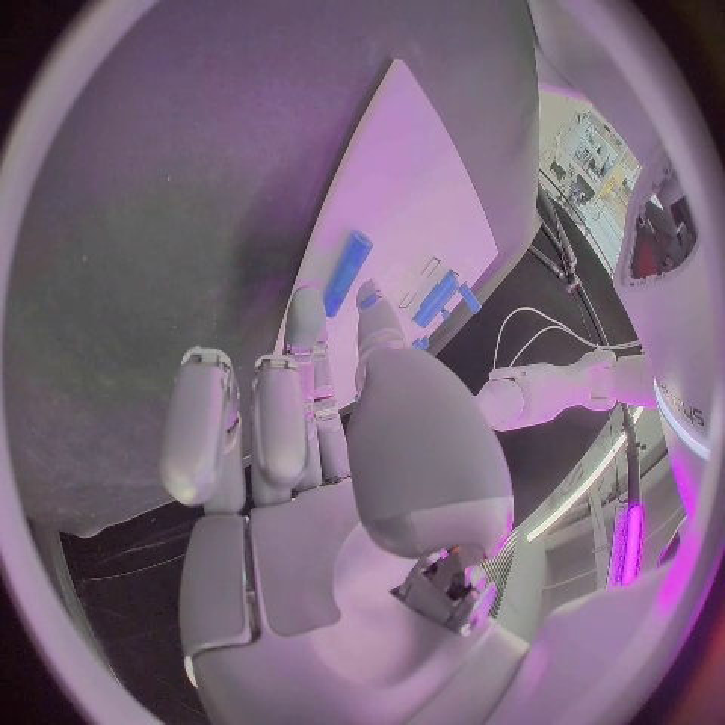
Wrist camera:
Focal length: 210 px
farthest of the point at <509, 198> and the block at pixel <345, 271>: The point at <509, 198>.
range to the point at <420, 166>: 9.8 cm.
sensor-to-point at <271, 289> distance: 11.4 cm.
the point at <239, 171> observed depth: 5.8 cm.
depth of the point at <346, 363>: 25.3 cm.
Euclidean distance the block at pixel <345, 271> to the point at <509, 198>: 25.7 cm.
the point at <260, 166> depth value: 6.2 cm.
